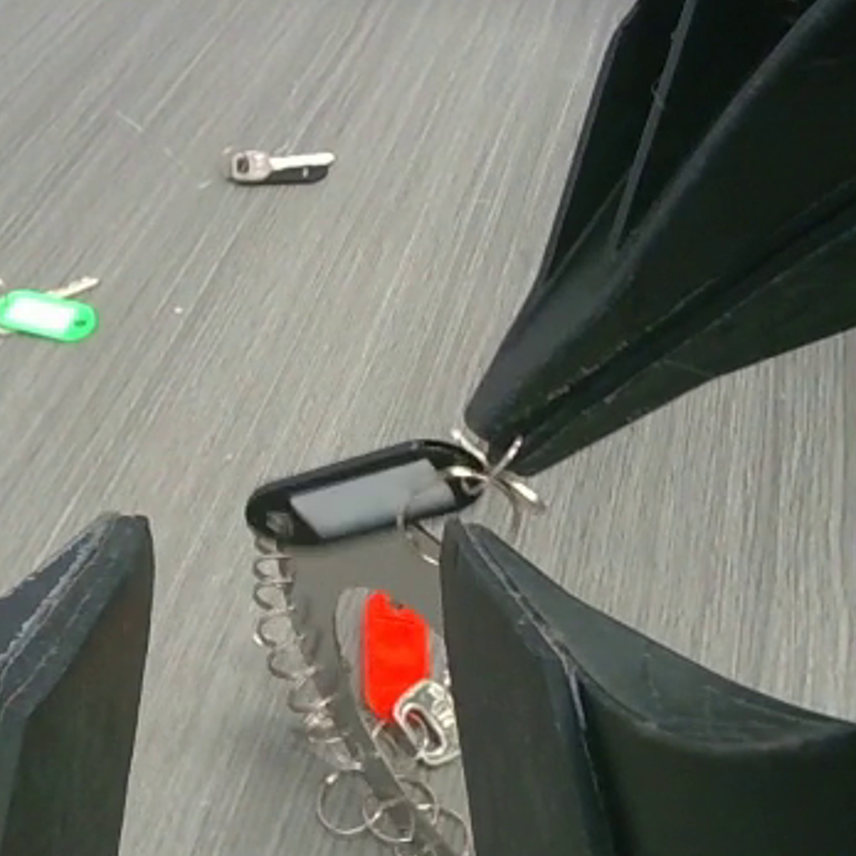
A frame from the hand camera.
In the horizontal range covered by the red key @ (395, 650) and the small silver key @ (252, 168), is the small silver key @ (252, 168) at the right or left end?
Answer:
Left
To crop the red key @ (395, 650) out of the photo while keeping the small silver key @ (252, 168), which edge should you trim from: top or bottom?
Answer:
Bottom
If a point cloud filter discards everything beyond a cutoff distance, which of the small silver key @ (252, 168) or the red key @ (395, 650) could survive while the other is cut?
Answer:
The red key
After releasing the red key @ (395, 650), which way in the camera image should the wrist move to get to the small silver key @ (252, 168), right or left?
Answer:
Left
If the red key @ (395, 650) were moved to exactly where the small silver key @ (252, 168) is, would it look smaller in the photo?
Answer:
Yes
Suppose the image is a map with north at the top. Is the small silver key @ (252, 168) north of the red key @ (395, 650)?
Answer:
Yes
